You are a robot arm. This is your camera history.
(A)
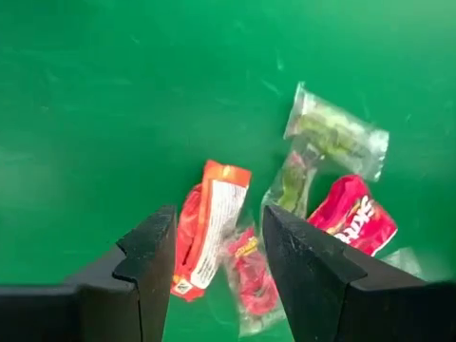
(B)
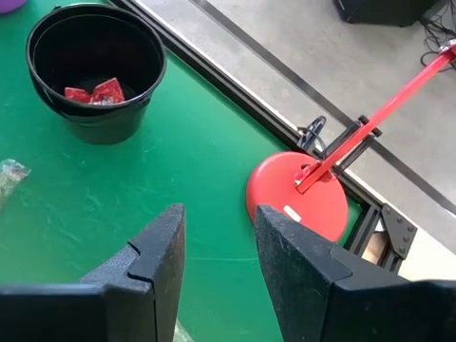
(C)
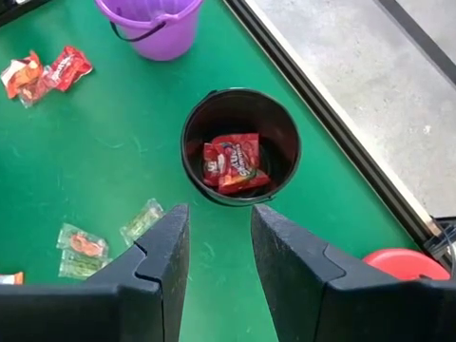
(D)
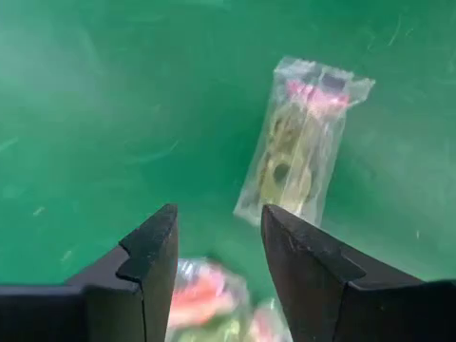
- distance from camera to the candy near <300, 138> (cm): 13.9
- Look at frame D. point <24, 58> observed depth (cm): 13.8
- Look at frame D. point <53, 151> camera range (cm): 14.5
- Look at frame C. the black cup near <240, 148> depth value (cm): 47.2
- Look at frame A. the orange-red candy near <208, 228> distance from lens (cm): 18.6
